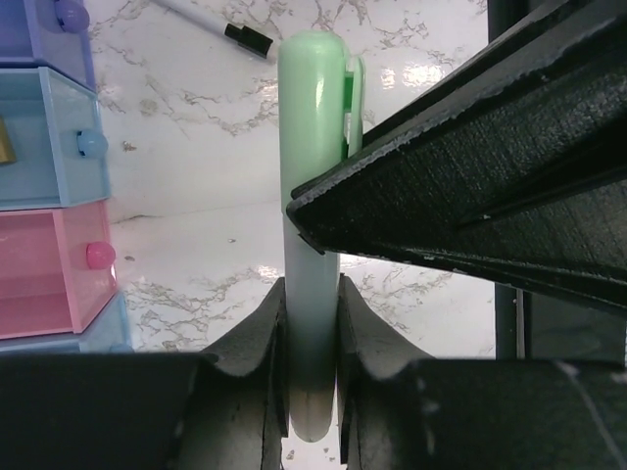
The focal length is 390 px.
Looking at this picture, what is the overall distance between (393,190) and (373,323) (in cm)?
3.6

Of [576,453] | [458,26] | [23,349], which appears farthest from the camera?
[458,26]

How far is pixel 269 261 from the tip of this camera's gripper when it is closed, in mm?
174

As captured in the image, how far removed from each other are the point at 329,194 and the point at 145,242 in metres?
0.25

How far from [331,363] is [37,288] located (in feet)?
0.99

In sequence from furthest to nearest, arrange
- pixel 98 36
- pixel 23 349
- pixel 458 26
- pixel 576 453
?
pixel 458 26 → pixel 98 36 → pixel 23 349 → pixel 576 453

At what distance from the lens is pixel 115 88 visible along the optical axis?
0.27m

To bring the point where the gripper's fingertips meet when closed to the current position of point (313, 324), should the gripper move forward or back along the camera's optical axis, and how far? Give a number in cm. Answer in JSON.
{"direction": "back", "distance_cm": 5.3}

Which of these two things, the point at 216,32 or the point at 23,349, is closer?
the point at 23,349

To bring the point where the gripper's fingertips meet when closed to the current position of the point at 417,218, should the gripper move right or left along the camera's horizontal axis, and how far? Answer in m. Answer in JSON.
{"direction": "right", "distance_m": 0.022}

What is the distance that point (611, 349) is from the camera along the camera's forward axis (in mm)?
398

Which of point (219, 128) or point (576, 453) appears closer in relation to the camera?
point (576, 453)

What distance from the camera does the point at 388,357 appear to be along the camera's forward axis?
0.114ft

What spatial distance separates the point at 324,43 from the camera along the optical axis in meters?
0.08

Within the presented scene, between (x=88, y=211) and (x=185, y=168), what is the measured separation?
0.240 feet

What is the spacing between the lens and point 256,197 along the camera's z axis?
1.008 ft

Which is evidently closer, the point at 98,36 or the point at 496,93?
the point at 496,93

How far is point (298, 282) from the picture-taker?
0.334 ft

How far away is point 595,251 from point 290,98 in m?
0.07

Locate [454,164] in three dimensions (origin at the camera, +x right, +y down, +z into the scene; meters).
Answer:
(0.026, -0.014, 0.073)

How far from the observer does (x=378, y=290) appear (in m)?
0.34

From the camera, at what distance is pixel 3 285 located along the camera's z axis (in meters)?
0.28

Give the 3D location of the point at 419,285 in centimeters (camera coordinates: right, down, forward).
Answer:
(9.2, 4.5, 35.2)

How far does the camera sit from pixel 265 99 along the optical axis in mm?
295

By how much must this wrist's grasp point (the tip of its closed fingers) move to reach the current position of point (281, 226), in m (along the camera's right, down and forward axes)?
(-0.029, -0.027, 0.166)

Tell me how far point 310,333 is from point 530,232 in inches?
2.07

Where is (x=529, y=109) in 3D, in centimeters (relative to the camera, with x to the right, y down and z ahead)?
(3.6, -2.2, 6.4)
